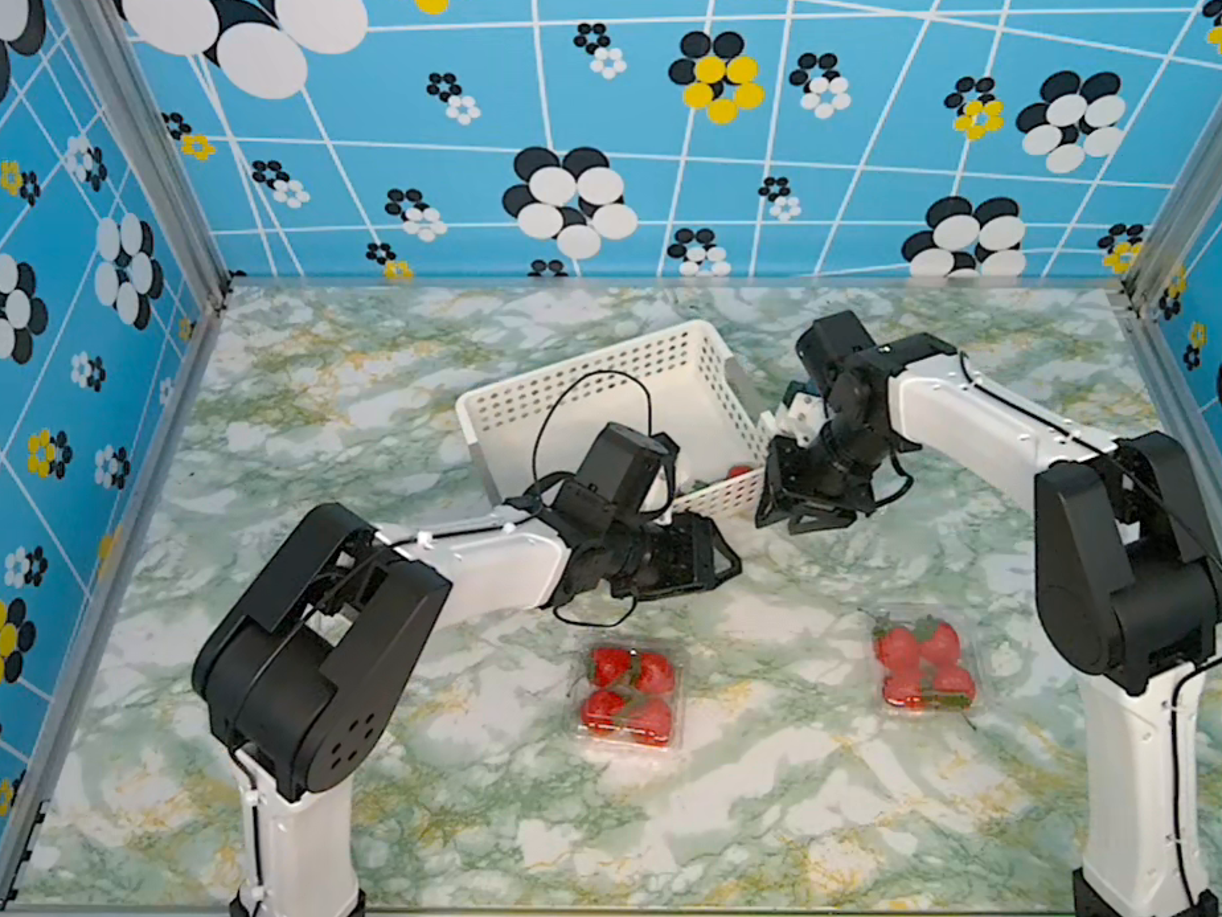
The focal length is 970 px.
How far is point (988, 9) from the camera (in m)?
0.990
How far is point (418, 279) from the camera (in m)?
1.256
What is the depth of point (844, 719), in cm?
88.3
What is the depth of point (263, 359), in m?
1.161
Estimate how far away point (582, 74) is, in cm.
103.7
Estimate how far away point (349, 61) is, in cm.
102.3
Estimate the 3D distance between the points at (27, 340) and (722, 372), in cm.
68.4
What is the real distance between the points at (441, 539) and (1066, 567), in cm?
37.2
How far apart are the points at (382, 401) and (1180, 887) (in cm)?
85.8
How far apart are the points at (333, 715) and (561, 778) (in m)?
0.418
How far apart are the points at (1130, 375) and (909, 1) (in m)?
0.513
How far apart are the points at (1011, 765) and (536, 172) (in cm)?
78.4
